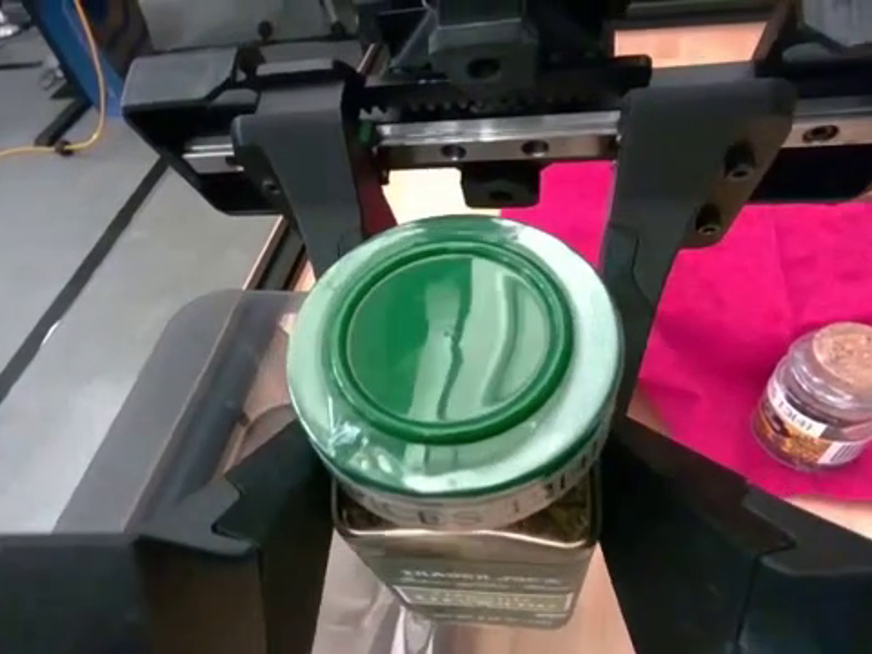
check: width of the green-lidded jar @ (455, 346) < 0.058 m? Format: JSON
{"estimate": true}

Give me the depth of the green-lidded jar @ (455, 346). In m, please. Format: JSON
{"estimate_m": 0.081}

